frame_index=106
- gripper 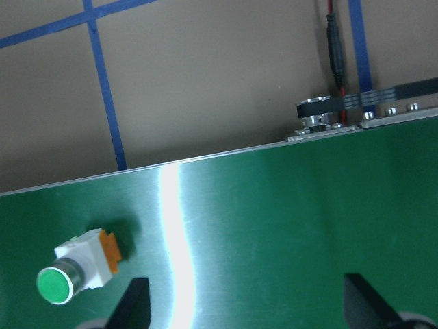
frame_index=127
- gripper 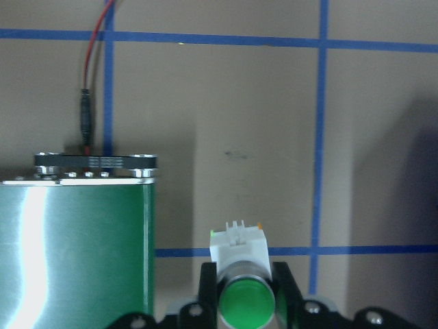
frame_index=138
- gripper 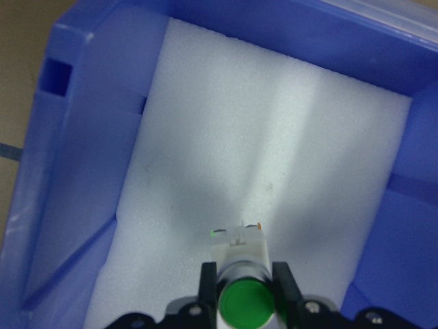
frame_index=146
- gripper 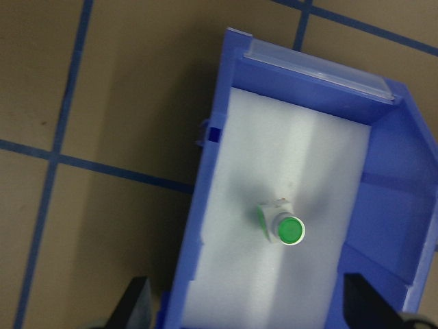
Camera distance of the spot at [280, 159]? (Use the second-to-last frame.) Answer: 9.3 in
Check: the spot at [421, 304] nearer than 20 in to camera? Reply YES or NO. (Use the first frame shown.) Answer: YES
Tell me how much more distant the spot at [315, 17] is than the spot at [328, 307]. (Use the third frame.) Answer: 2.6 in
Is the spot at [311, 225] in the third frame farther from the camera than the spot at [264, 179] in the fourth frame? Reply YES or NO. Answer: NO
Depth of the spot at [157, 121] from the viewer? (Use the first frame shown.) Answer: 12.6 in
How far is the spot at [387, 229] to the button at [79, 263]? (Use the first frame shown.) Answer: 9.0 in
